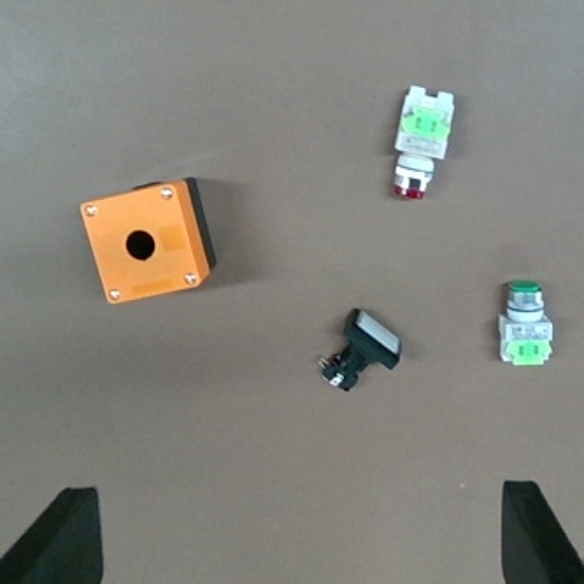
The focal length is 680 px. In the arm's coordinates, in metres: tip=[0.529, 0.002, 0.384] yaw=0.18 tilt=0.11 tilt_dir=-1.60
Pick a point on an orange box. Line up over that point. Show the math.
Orange box: at (151, 239)
Where the gripper would land: (347, 223)
Error right in the image ~ -0.142 m
Error up in the image ~ 0.000 m
Image right, in the arm's axes = (cos(yaw), sin(yaw)) = (cos(0.18), sin(0.18)) = (0.984, 0.179)
Image up, in the arm's axes = (-sin(yaw), cos(yaw)) = (-0.179, 0.984)
Move = error right * image right + error up * image up = -0.142 * (0.984, 0.179) + 0.000 * (-0.179, 0.984) = (-0.140, -0.025) m
Target = tip + move = (0.529, 0.002) + (-0.140, -0.025) = (0.389, -0.023) m
Distance to move = sqrt((-0.140)**2 + (-0.025)**2) = 0.142 m
Lined up before the move (within 0.02 m)? 0.142 >= 0.02, so no
